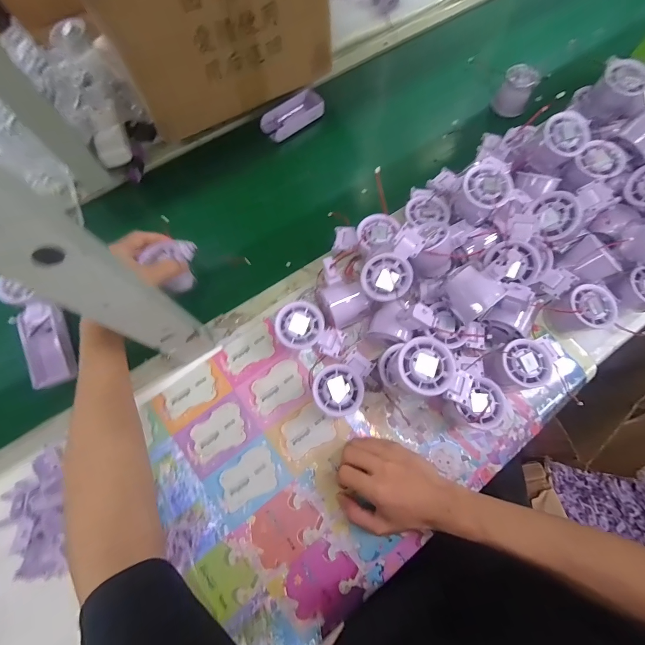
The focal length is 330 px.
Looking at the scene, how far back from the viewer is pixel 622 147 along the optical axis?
1.447 ft

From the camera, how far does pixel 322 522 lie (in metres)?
0.382

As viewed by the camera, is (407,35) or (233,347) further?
(407,35)

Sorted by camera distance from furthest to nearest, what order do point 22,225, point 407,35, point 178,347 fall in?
point 407,35 → point 178,347 → point 22,225

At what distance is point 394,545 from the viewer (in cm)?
38.4

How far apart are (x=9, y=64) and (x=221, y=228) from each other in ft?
1.195

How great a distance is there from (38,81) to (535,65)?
5.433 ft

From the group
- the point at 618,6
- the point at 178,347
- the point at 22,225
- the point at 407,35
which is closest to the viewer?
the point at 22,225

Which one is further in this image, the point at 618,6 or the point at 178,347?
the point at 618,6

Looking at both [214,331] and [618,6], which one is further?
[618,6]

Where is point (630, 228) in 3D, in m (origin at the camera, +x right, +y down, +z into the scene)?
(0.393, -0.120, 0.419)

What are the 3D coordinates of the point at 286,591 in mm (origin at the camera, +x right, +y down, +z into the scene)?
(-40, 296, 362)

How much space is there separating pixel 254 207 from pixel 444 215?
42.4 centimetres

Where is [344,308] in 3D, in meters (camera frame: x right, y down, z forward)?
(0.029, -0.018, 0.421)

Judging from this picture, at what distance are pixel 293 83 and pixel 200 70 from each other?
15.3cm

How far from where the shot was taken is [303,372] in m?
0.433

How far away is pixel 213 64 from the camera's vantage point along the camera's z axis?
1.525 feet

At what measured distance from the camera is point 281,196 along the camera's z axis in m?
0.718

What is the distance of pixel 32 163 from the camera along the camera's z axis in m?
0.516

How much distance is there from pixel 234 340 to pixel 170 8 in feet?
1.378

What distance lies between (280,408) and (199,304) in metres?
0.366

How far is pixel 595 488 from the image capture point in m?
0.908

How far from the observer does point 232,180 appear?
67.9cm
